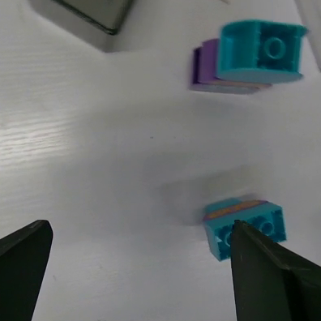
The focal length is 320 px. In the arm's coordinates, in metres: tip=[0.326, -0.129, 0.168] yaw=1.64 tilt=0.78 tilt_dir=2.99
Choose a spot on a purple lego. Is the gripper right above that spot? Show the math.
Purple lego: at (206, 67)
Where the gripper would land: (104, 190)
Error right in the image ≈ 0.076 m
Error up in the image ≈ 0.101 m
Image right, in the arm's axes = (cos(yaw), sin(yaw)) = (cos(1.64), sin(1.64)) = (-0.069, 0.998)
Image up, in the arm's axes = (-sin(yaw), cos(yaw)) = (-0.998, -0.069)
Move = error right × image right + error up × image up = 0.076 × (-0.069, 0.998) + 0.101 × (-0.998, -0.069) = (-0.106, 0.069) m
Target = tip + move = (0.326, -0.129) + (-0.106, 0.069) = (0.220, -0.060) m
Distance to move = √((-0.106)² + 0.069²) = 0.126 m
Lined up (within 0.02 m)? 0.126 ≥ 0.02, so no
